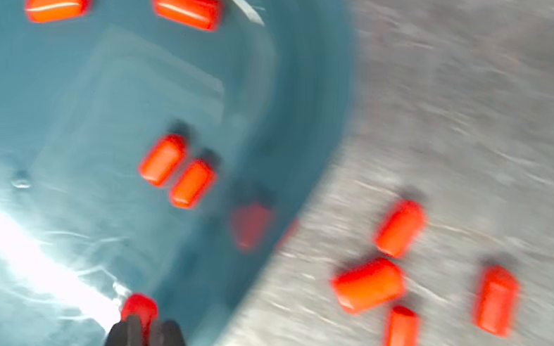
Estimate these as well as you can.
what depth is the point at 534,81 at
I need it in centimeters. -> About 18.6 cm from the camera.
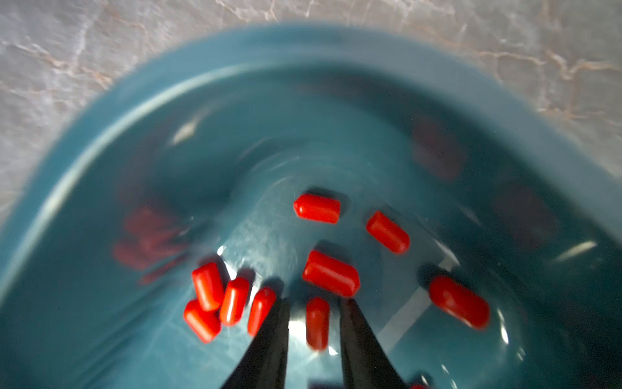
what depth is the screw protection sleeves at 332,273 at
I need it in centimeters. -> About 9.1 cm from the camera.
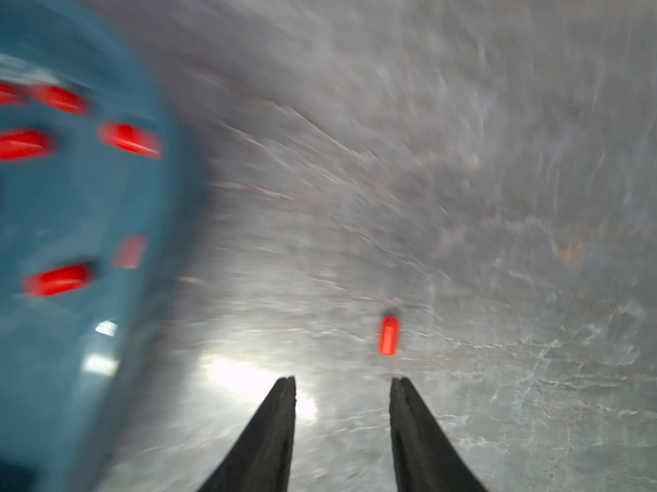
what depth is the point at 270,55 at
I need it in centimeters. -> About 14.8 cm from the camera.
